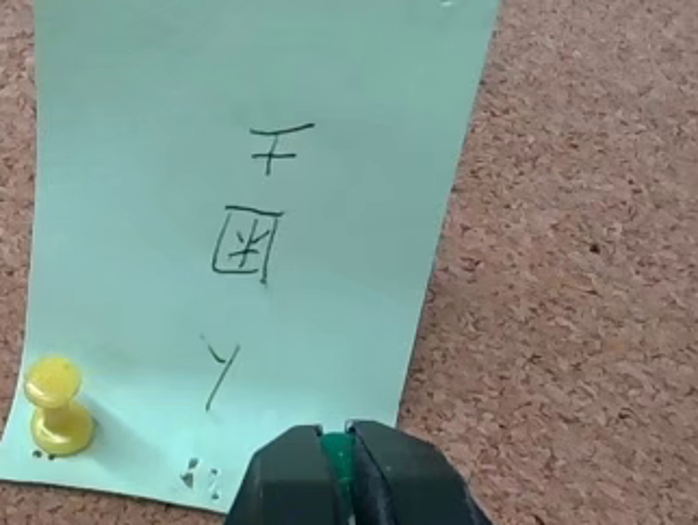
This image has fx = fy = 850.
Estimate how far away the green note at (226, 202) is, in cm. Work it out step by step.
Actual size: about 4.9 cm
Edge pixels: (37, 175), (438, 233)
Size in pixels = sqrt((438 - 37)^2 + (233 - 175)^2) = 405 px
Distance = focal length * actual size / size in pixels = 850 * 4.9 / 405 = 10.3 cm
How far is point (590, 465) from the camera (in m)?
0.12
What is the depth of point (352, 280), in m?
0.11
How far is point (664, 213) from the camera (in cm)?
14.5
